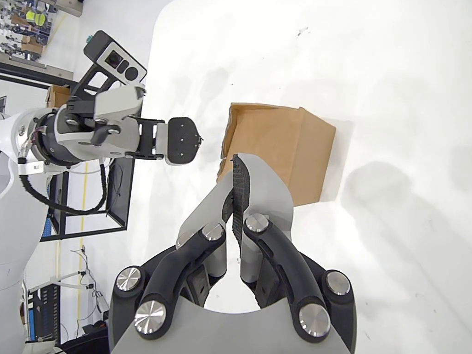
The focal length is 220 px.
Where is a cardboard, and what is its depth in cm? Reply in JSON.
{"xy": [290, 138], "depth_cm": 18.2}
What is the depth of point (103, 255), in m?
2.087
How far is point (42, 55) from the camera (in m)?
3.605
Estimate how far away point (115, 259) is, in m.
1.918
